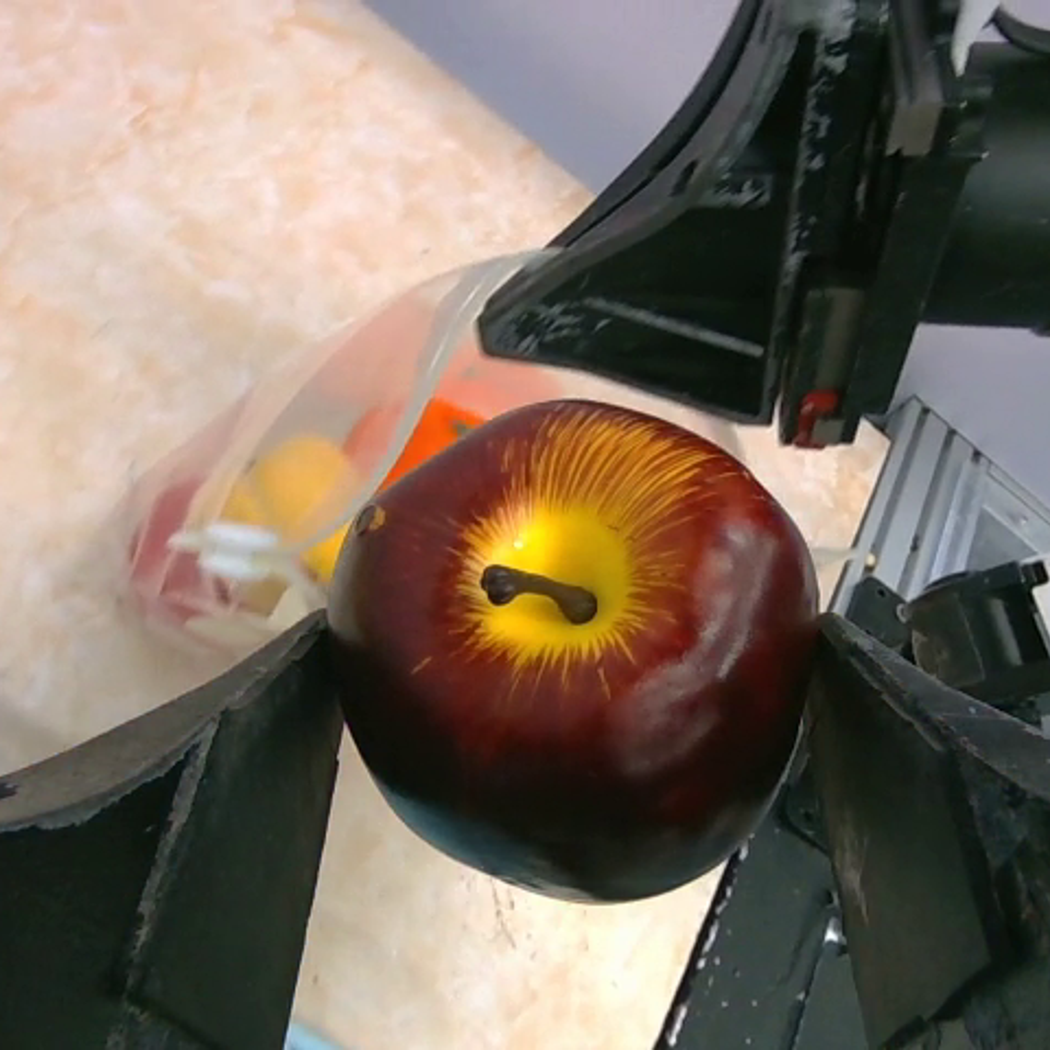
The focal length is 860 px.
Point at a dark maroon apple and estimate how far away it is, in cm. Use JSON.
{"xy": [574, 602], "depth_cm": 11.1}
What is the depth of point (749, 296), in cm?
20.1
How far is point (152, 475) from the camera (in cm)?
40.1
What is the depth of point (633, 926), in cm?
41.7
